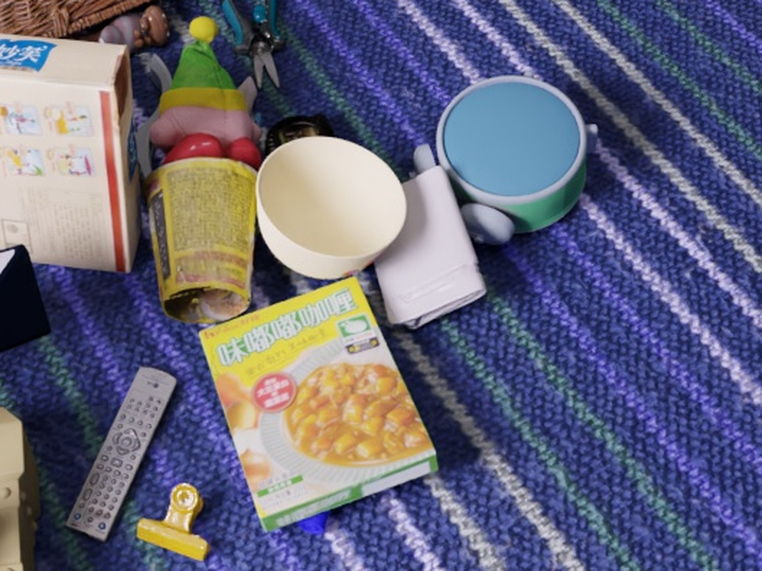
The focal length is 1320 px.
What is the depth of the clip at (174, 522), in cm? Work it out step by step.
Opposite edges: (184, 482), (184, 556)
Actual span ≈ 5.2 cm
Span in the image = 556 - 482 = 74 px
Depth = focal length · actual span / span in the image = 1320 · 5.2 / 74 = 92.8 cm
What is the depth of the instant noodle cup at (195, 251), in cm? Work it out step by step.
Opposite edges: (202, 157), (202, 323)
Actual span ≈ 13.2 cm
Span in the image = 323 - 157 = 166 px
Depth = focal length · actual span / span in the image = 1320 · 13.2 / 166 = 105.0 cm
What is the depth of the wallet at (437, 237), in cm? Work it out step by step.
Opposite edges: (404, 182), (452, 312)
Actual span ≈ 11.0 cm
Span in the image = √((452 - 404)² + (312 - 182)²) = 139 px
Depth = focal length · actual span / span in the image = 1320 · 11.0 / 139 = 104.5 cm
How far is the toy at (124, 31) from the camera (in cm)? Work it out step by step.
Opposite edges: (77, 39), (163, 10)
Actual span ≈ 8.4 cm
Span in the image = √((163 - 77)² + (39 - 10)²) = 91 px
Depth = focal length · actual span / span in the image = 1320 · 8.4 / 91 = 121.8 cm
